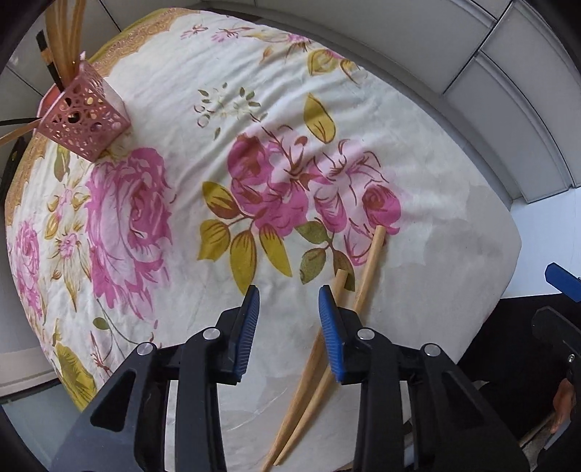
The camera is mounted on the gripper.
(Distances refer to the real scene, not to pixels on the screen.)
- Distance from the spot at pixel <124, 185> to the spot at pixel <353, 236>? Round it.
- Around 21 cm.
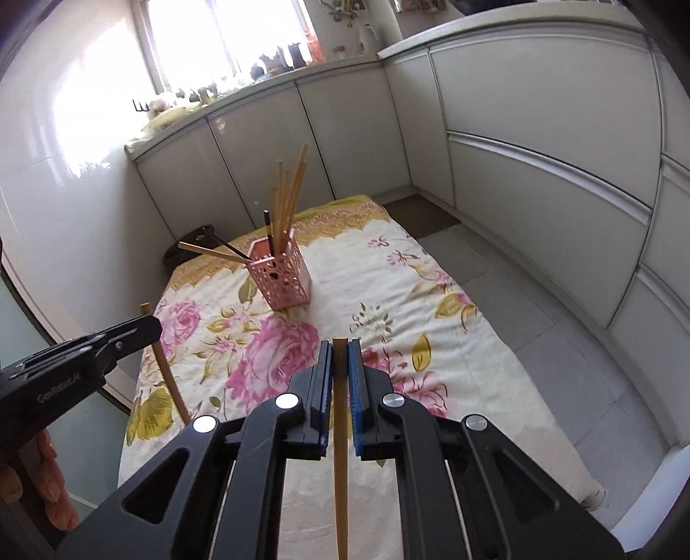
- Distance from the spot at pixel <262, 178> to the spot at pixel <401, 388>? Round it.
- Around 108 cm.
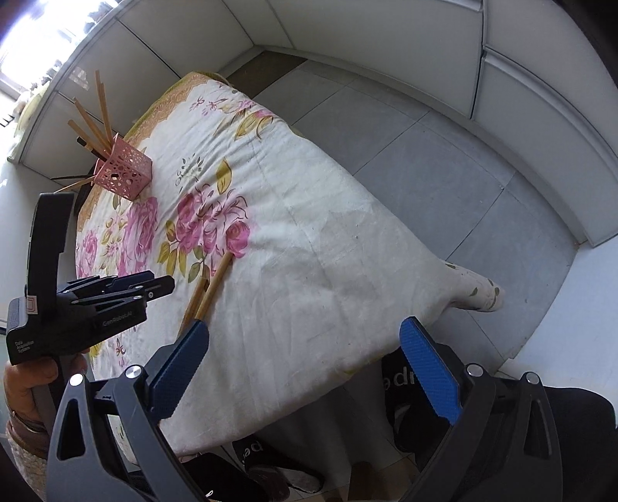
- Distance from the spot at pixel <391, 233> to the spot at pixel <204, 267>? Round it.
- Around 19 cm.
